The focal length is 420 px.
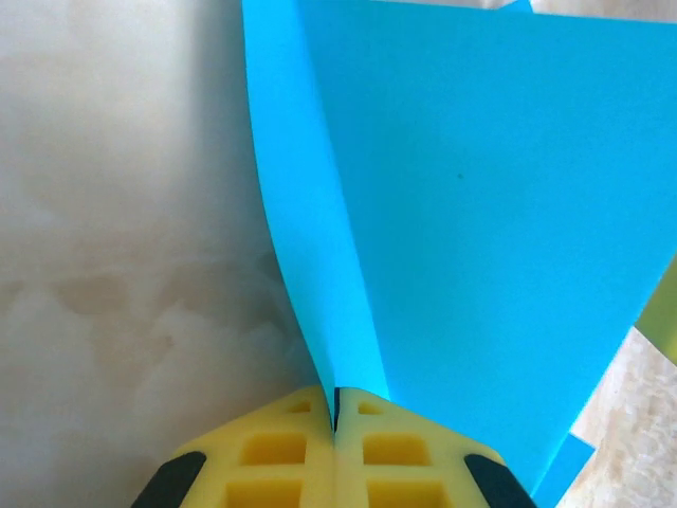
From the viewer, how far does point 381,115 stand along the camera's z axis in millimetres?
85

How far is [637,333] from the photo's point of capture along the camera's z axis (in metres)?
0.263

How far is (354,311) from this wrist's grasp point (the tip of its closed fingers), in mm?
22

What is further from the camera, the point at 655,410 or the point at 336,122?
the point at 655,410

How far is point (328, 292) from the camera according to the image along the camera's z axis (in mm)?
89

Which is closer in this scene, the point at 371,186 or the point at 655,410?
the point at 371,186

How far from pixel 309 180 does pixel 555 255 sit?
0.057 metres

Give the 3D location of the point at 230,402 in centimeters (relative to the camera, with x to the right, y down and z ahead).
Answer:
(-2.1, 3.0, 8.6)

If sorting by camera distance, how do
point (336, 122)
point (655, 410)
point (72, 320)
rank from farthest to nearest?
point (655, 410) → point (336, 122) → point (72, 320)

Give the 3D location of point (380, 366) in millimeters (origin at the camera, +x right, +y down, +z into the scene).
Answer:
(12, 27, 103)

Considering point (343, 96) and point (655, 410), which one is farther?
point (655, 410)

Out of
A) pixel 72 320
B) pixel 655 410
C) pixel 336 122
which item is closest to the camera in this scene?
pixel 72 320

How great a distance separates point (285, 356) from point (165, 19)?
6.9 centimetres

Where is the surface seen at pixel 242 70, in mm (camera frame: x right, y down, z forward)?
(-17, -36, 79)

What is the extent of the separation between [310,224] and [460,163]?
0.112ft

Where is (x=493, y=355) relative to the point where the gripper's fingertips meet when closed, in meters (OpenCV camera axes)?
(0.038, -0.011, 0.006)

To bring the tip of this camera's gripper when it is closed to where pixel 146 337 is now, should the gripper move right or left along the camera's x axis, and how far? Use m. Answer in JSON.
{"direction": "left", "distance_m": 0.034}

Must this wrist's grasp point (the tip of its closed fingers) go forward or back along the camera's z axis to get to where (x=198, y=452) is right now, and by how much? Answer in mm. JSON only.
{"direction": "back", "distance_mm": 30}

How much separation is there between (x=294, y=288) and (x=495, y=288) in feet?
0.150

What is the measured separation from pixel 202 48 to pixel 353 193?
0.040 metres

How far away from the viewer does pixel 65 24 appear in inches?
2.41

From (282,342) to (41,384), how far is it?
45 millimetres

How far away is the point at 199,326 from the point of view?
8.0 centimetres

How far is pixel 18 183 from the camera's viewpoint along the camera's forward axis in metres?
0.060

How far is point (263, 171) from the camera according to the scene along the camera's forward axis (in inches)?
3.22

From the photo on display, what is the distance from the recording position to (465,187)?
0.088m

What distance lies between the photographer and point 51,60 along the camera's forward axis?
0.200 ft
